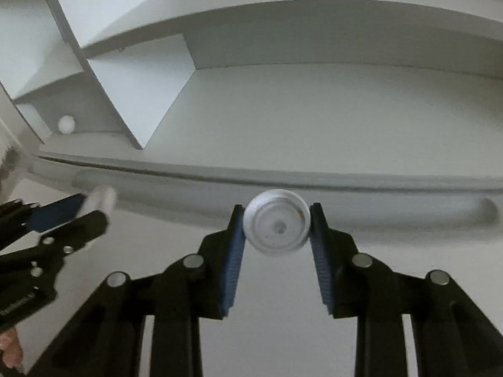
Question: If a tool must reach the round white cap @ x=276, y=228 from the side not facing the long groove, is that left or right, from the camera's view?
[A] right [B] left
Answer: B

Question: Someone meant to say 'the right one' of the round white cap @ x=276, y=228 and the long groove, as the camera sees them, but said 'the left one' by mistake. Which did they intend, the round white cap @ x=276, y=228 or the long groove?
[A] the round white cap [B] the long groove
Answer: B

